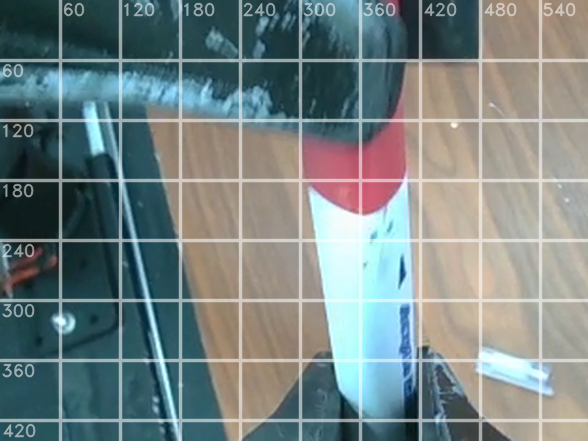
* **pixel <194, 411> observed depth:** 453 mm
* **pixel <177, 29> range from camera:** 79 mm
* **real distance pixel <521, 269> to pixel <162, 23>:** 367 mm
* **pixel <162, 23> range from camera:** 79 mm
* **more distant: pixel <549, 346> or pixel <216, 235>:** pixel <216, 235>
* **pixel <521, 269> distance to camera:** 413 mm
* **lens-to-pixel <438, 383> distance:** 117 mm
